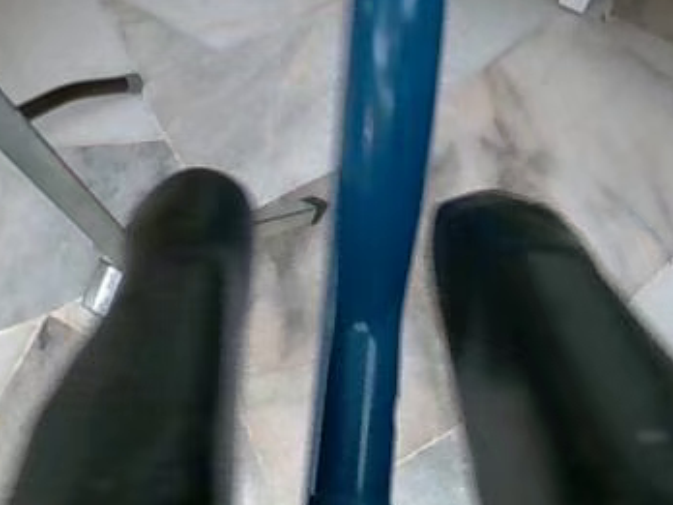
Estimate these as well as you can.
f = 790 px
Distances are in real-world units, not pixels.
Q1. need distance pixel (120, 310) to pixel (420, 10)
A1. 4.7 cm

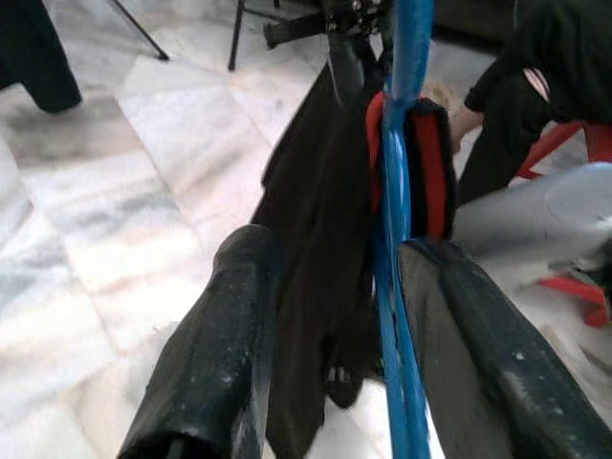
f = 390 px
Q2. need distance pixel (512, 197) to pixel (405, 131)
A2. 26.2 cm

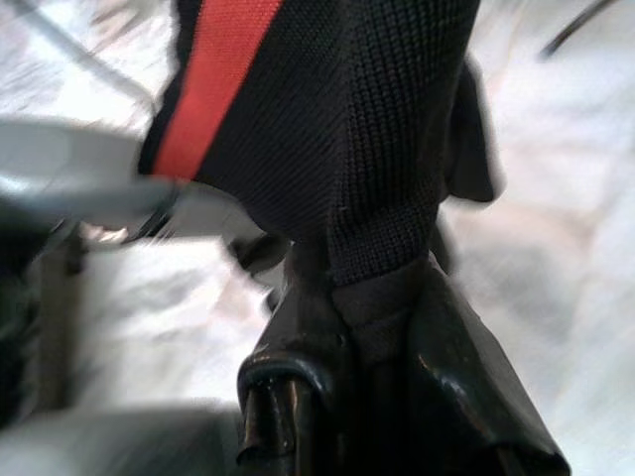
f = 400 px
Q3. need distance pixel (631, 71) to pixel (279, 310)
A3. 111.7 cm

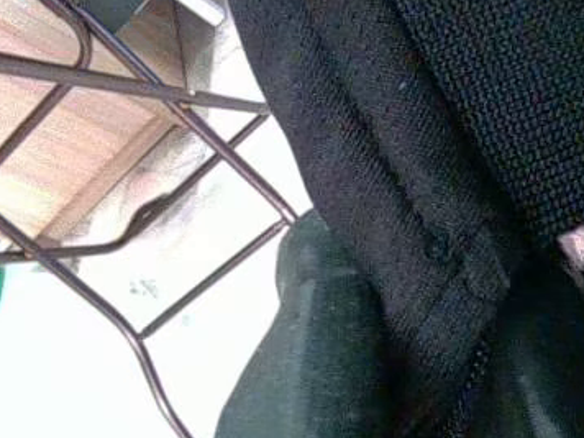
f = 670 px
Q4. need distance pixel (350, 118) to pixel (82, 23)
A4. 82.1 cm

